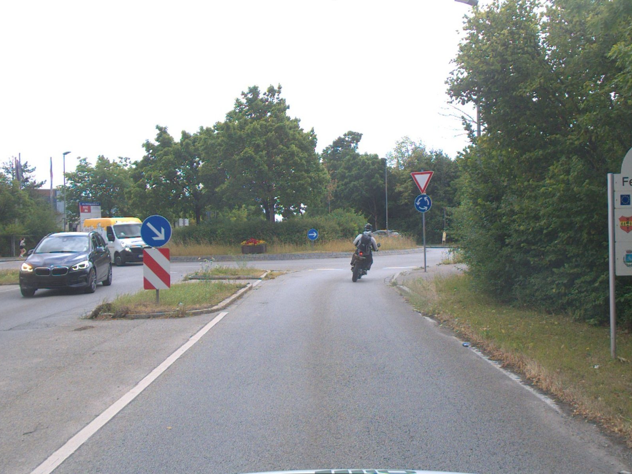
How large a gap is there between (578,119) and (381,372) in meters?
6.08

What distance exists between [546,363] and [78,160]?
61373mm

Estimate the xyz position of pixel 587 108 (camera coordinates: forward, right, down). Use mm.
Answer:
(9960, 4280, -1928)

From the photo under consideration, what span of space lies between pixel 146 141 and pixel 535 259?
35.8m

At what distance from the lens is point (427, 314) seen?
39.6 ft

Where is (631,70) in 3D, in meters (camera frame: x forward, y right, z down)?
(6.71, 3.37, -1.69)

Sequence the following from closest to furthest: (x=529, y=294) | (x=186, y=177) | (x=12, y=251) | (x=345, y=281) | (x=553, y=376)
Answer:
(x=553, y=376) < (x=529, y=294) < (x=345, y=281) < (x=186, y=177) < (x=12, y=251)

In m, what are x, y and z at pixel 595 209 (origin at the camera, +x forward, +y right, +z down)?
(9.15, 4.05, -0.38)

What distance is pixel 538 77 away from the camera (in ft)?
33.7

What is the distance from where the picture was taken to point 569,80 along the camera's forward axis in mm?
9918

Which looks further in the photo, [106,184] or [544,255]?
[106,184]

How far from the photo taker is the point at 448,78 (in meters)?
11.7

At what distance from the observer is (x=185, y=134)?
42724 millimetres

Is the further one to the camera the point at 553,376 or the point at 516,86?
the point at 516,86

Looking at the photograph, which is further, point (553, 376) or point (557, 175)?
point (557, 175)

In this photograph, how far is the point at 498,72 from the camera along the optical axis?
1066 centimetres

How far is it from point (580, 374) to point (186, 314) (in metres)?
6.96

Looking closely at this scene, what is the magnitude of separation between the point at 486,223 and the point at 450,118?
3104 mm

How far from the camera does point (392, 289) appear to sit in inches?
672

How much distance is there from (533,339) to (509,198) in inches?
157

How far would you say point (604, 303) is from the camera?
32.0 feet

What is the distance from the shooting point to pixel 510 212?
41.1 feet

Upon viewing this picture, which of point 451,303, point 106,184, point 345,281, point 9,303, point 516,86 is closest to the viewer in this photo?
point 516,86
